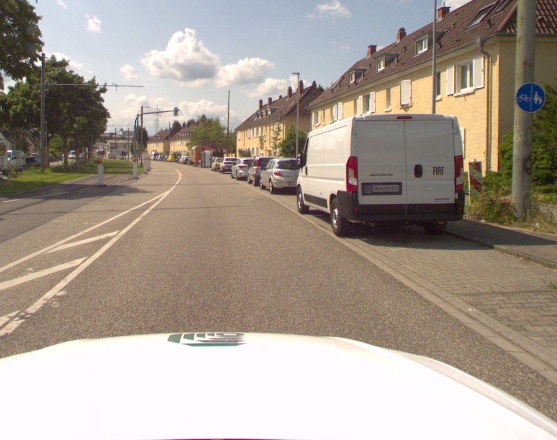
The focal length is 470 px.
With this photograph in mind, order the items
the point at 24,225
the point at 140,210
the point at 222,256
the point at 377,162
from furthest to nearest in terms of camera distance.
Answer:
the point at 140,210, the point at 24,225, the point at 377,162, the point at 222,256

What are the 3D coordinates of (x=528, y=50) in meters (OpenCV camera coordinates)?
(9.63, -6.68, 19.67)

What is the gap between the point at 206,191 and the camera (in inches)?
787

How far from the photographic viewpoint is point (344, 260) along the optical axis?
697cm

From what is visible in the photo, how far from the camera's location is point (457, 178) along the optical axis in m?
8.68

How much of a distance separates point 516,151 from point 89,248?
1460 cm

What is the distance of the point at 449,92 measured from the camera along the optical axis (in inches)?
906

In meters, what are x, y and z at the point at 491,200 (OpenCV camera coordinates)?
(4.30, -0.47, 10.73)

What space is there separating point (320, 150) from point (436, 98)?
16.1m

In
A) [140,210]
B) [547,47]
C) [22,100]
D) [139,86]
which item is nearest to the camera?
[140,210]

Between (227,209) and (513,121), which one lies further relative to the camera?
(513,121)

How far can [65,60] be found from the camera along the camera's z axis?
44.6m

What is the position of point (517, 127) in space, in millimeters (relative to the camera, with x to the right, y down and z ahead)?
(8077, -3283, 17615)

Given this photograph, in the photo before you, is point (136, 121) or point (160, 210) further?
point (136, 121)

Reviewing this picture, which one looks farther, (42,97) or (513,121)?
(42,97)

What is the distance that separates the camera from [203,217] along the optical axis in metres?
11.2

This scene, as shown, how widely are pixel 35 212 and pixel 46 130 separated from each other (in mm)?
33087

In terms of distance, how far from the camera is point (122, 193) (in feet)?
61.4

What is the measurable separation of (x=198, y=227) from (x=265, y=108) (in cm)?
6896

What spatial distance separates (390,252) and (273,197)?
30.7ft

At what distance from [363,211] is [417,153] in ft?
4.49

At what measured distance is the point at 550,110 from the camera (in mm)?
16761

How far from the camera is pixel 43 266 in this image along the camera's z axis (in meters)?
6.10
